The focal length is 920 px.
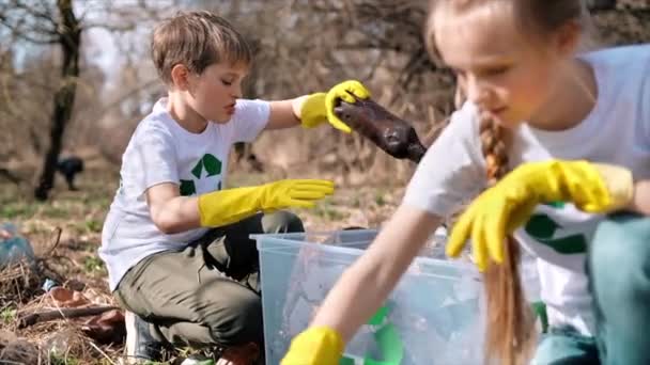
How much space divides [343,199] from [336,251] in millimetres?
4066

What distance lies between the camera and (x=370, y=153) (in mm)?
6887

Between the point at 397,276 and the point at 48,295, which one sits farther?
the point at 48,295

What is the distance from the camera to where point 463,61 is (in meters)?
1.29

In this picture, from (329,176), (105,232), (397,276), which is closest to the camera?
(397,276)

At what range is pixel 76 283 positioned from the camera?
298 cm

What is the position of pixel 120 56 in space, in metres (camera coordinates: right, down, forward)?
(-1.59, -0.99, 7.18)

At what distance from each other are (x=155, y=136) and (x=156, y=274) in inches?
13.2

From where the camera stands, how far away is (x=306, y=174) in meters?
7.15

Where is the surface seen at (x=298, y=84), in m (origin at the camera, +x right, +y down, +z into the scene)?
(-0.20, -0.74, 6.95)

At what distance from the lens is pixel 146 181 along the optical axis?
2.18 metres

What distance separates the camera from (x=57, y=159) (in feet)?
25.7

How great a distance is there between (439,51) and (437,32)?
4 centimetres

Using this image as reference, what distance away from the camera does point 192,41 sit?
2.35m

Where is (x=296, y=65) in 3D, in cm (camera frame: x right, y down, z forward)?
(-21, -88, 694)

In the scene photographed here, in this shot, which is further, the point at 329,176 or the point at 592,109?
the point at 329,176

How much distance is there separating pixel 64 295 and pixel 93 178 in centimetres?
829

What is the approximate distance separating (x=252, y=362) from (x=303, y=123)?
73 centimetres

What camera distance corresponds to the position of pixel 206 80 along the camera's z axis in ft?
7.60

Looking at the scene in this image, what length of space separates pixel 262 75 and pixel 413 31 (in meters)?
1.20

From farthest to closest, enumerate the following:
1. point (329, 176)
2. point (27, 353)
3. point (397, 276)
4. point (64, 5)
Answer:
point (329, 176), point (64, 5), point (27, 353), point (397, 276)

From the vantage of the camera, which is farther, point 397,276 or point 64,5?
point 64,5

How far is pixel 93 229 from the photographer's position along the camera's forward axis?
4.69 m
